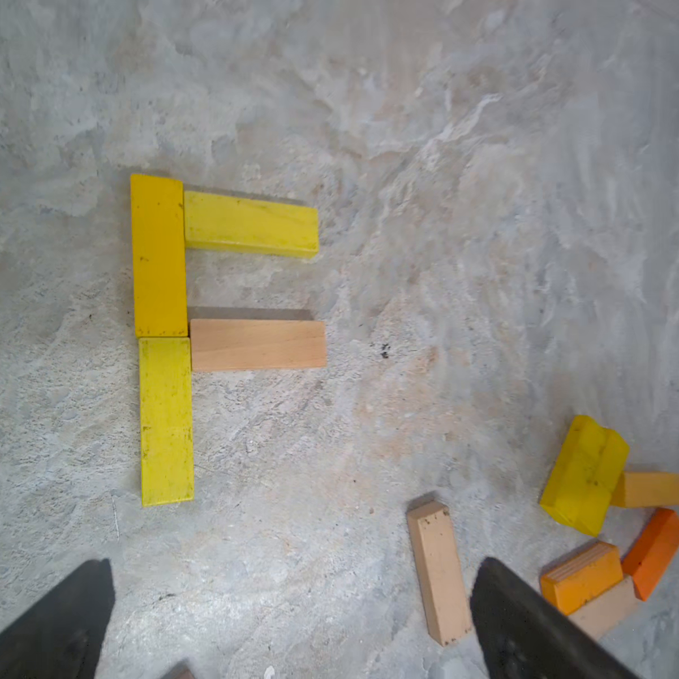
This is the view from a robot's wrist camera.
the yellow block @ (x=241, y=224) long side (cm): 8.6
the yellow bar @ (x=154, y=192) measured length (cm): 8.8
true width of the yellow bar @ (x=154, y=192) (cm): 2.8
